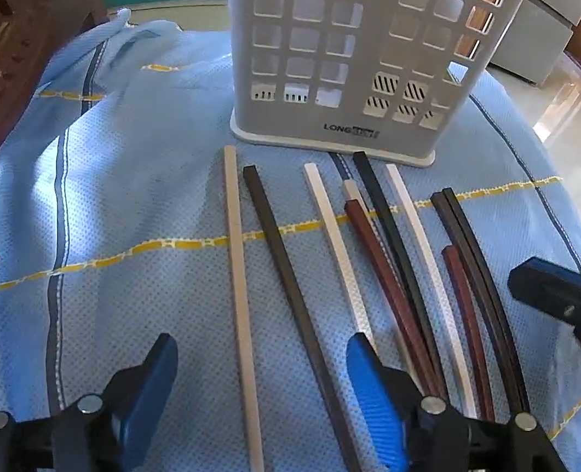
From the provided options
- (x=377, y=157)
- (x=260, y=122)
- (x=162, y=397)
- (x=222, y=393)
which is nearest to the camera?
(x=162, y=397)

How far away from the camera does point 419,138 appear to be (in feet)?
0.673

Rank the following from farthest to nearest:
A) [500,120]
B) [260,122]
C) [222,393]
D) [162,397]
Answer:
[500,120], [260,122], [222,393], [162,397]

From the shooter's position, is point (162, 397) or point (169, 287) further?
point (169, 287)

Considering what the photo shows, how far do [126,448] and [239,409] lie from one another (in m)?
0.068

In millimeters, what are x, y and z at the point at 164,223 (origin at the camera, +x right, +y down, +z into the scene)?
(-62, -7, 161)

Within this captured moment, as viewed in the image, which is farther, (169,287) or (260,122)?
(260,122)

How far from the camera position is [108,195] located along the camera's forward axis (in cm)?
16.3

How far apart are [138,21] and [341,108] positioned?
1.360m

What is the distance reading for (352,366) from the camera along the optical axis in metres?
0.113

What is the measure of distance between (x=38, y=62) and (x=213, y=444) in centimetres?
20.6

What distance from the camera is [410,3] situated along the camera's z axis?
124mm

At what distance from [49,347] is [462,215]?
9.31 inches

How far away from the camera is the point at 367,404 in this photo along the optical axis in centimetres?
9.5

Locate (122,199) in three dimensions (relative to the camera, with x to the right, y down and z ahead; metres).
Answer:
(-0.088, -0.020, 0.164)

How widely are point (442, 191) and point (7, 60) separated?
254 mm

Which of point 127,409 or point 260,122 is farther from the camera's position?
point 260,122

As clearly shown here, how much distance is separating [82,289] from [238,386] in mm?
84

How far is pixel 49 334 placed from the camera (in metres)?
0.118

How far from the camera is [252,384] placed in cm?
12.9

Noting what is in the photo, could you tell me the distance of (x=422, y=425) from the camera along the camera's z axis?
2.77 inches

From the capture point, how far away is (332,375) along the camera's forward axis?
0.138m

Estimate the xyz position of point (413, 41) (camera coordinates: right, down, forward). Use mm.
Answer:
(64, -99, 144)
